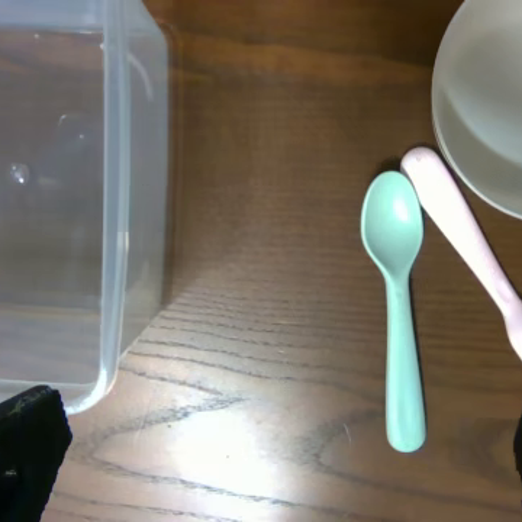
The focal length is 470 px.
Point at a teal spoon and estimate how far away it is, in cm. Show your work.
Position in the image: (393, 222)
Edge pixels: (391, 171), (395, 448)
Size in pixels = √((395 - 391)² + (448 - 171)²) = 277 px
Actual size ≈ 16.0 cm
Distance = focal length · actual size / size in pixels = 470 · 16.0 / 277 = 27.1 cm
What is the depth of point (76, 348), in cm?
28.2
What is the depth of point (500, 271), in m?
0.259
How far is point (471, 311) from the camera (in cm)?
26.5
